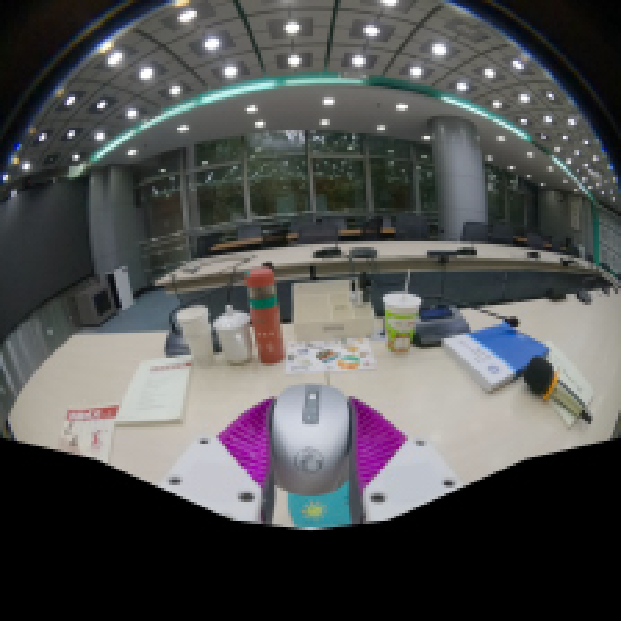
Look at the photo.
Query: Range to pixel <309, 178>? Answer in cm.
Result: 468 cm
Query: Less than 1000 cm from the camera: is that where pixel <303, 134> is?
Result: yes
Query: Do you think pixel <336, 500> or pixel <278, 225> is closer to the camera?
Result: pixel <336, 500>
